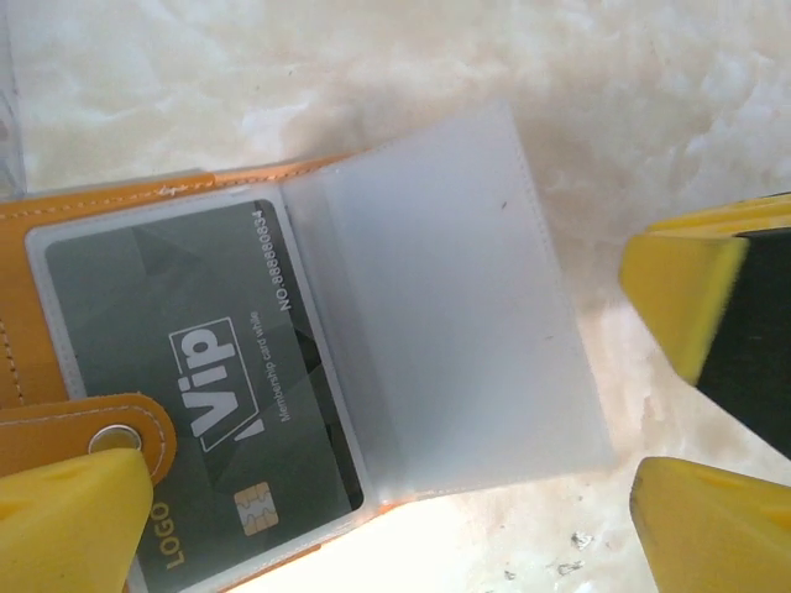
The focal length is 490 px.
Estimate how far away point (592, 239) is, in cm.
18.9
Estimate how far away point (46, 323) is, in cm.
10.9
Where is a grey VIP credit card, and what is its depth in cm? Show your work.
Position in the image: (179, 305)
Endpoints: (150, 220), (251, 556)
Size in the image = √((251 - 150)² + (556 - 220)²) = 351 px
Actual size ≈ 8.6 cm
Distance = focal length × actual size / size in the image = 490 × 8.6 / 351 = 12.0 cm
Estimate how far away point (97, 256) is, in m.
0.114
